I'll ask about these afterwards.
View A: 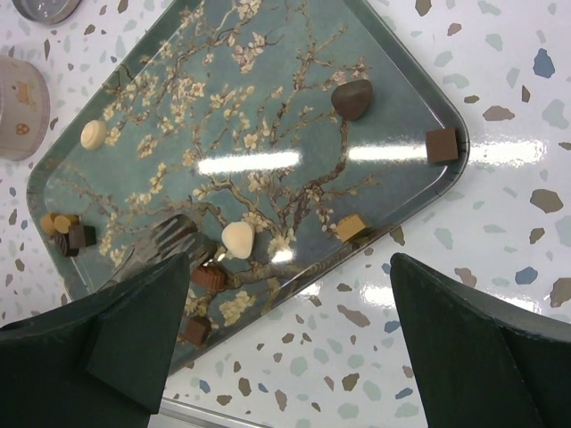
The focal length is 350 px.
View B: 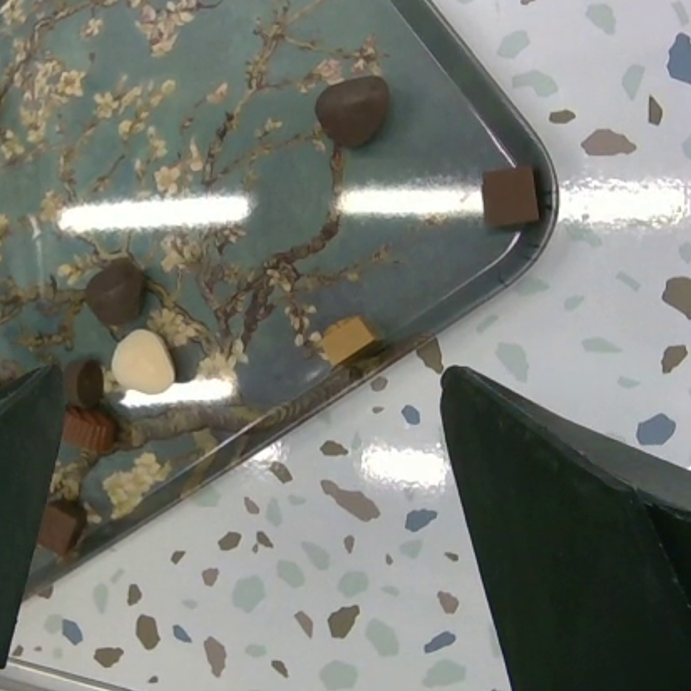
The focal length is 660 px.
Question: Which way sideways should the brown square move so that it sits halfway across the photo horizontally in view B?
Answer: Left

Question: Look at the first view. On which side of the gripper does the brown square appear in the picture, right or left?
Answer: Right

